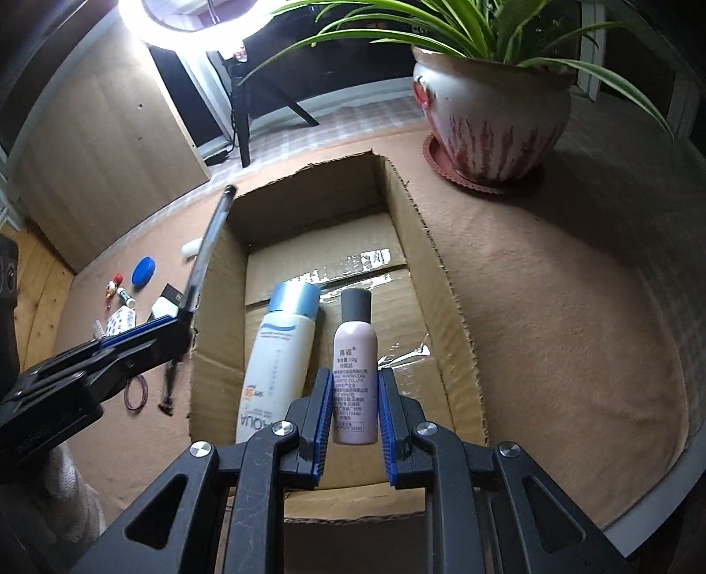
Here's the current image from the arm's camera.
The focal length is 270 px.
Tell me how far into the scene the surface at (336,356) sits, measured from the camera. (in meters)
0.12m
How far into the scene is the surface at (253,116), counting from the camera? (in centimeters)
42cm
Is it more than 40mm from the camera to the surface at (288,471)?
yes
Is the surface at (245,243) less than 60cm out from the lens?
yes
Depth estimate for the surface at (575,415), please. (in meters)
0.14m
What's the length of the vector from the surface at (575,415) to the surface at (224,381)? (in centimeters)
27cm
